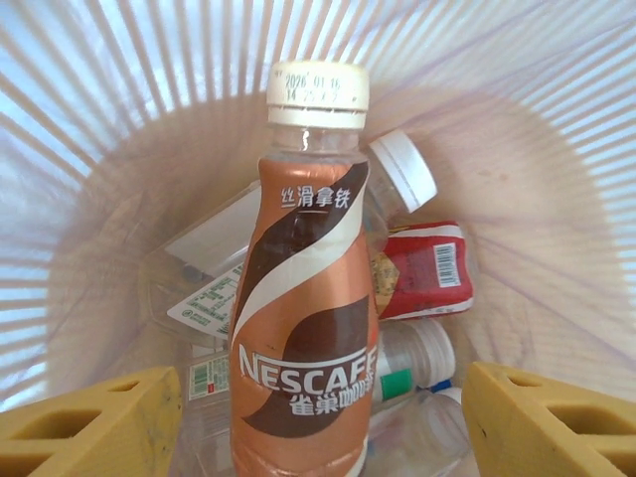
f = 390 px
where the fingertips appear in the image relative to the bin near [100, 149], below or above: Below.
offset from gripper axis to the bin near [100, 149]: 69 millimetres to the left and 45 millimetres up.
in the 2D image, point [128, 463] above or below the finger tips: Below.
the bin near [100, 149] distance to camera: 121 millimetres.
